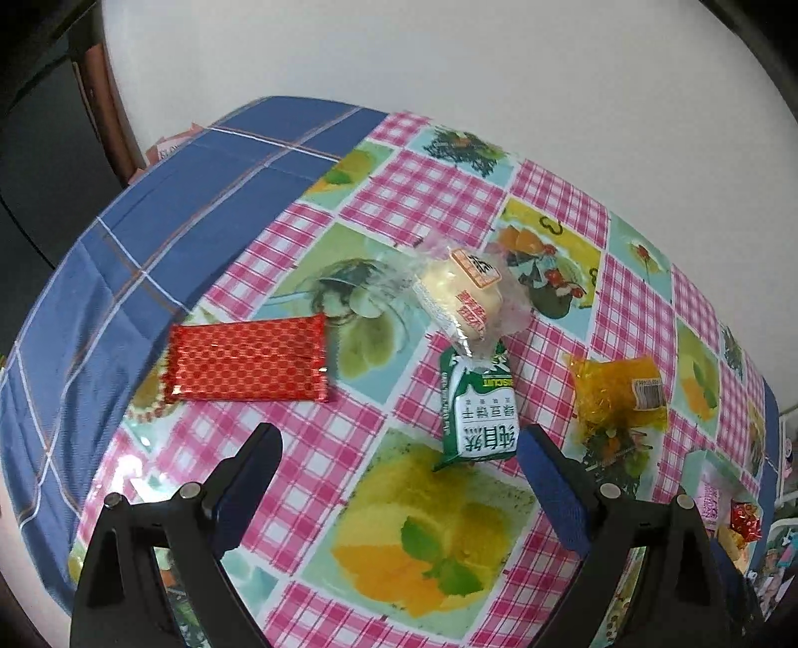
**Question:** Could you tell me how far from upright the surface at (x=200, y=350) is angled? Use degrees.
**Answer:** 88 deg

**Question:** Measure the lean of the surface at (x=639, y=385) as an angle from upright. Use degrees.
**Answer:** 88 deg

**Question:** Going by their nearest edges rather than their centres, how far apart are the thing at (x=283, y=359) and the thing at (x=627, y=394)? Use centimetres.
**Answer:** 17 centimetres

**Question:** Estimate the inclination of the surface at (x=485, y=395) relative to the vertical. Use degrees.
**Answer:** 86 deg

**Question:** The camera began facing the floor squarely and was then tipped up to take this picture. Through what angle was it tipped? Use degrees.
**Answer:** 28 deg

